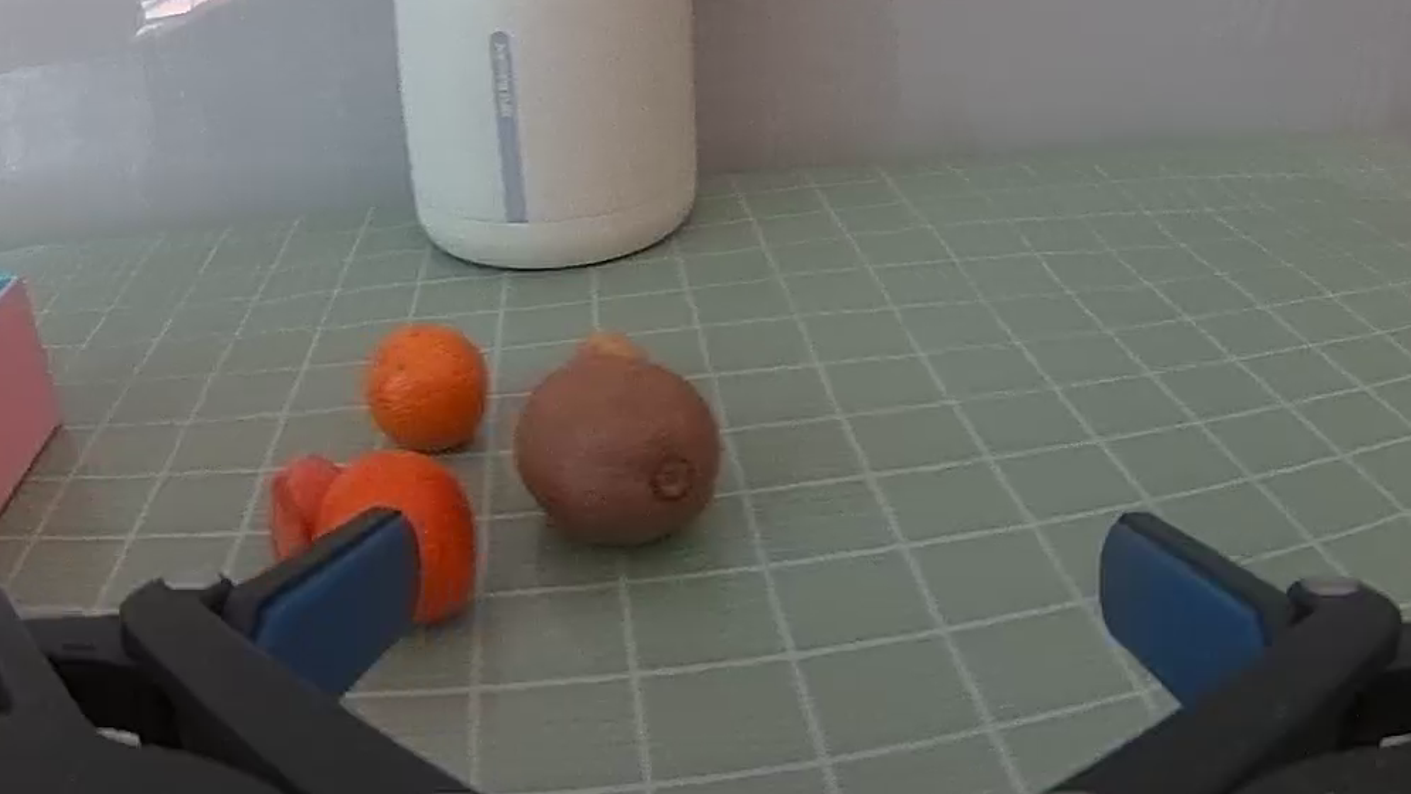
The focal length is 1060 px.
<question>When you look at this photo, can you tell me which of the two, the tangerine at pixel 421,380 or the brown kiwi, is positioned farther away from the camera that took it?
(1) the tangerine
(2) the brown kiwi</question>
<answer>1</answer>
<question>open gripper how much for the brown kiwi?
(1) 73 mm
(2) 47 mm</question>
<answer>2</answer>
